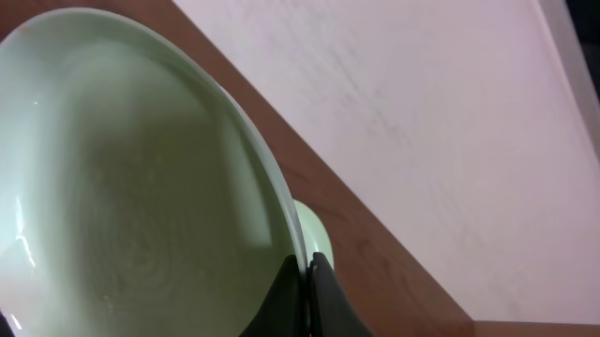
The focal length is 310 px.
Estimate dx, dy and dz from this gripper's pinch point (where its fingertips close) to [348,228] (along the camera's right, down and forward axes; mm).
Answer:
(95, 80, 469)

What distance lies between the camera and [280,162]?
486 mm

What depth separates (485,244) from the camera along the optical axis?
0.616 m

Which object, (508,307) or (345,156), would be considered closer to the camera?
(345,156)

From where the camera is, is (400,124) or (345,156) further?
(345,156)

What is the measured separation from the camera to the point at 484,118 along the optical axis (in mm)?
423

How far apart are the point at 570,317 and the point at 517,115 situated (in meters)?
0.636

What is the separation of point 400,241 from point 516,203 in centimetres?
24.4

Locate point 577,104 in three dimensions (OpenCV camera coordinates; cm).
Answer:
(35.3, -7.9, 37.9)

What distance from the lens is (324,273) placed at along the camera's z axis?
76mm

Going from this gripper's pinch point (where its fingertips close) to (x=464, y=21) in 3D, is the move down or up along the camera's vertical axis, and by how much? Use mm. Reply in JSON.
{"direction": "up", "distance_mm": 201}

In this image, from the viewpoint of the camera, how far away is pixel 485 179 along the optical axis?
1.640 ft

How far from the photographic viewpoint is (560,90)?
14.64 inches

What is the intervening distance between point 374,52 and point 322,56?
7.0 centimetres

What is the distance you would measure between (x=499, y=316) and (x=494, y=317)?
0.58 inches

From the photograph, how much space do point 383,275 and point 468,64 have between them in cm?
41.4

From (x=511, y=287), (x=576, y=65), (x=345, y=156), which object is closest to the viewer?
(x=576, y=65)

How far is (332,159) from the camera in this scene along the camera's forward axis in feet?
1.844

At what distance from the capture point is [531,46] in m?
0.345

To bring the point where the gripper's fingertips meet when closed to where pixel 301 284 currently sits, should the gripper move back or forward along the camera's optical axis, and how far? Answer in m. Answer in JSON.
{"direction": "back", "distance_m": 0.020}

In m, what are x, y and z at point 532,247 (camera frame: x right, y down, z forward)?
(0.457, 0.156, 0.584)

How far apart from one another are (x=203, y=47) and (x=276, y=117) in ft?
0.502

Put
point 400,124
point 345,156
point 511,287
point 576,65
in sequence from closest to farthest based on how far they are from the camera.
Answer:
point 576,65
point 400,124
point 345,156
point 511,287

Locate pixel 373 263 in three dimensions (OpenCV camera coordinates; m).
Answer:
(0.149, 0.188, 0.591)

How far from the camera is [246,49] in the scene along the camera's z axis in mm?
447

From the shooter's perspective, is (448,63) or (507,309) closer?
(448,63)

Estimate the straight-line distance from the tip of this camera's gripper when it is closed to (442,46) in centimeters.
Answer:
37.4
